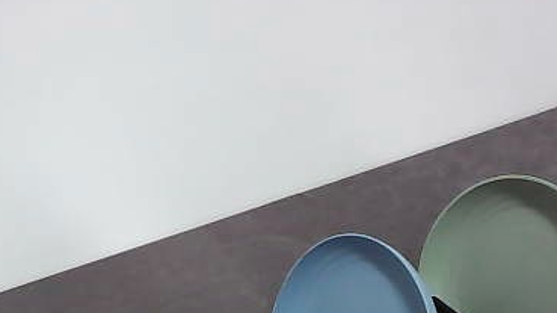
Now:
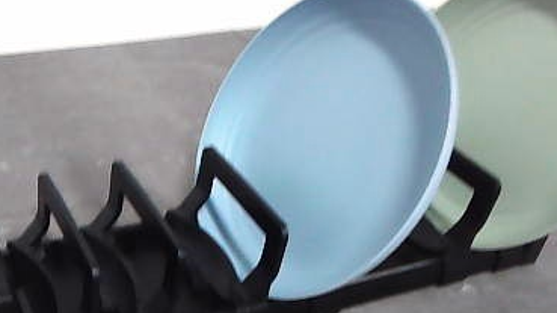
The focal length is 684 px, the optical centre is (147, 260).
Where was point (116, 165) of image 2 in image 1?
out of view
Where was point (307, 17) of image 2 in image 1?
[329, 250]
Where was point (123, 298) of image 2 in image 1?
out of view
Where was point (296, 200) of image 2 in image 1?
out of view
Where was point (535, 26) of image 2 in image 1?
[528, 220]
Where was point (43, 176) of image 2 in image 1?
out of view
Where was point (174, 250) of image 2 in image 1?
out of view
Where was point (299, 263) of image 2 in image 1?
out of view
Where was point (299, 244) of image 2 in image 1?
out of view
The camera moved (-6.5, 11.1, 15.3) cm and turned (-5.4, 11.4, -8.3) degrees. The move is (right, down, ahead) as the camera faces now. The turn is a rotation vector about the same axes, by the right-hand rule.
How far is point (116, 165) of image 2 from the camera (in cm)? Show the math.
In image 1: out of view, so can't triangulate
Depth: about 44.8 cm
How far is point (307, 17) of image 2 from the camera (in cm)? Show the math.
In image 1: (329, 250)
Lens distortion: small
Corrected for the turn = (329, 250) rotated by (5.4, -11.4, 8.3) degrees = (194, 203)
Shift in y = 203 - 17 = 186 px
Pixels from centre = 203 - 260 = -57 px
Depth = (focal length * move down - pixels from centre * move ahead) / shift = (684 * 11.1 - (-57) * 15.3) / 186 = (7592.4 - (-872.1)) / 186 = 8464.5 / 186 = 45.5 cm
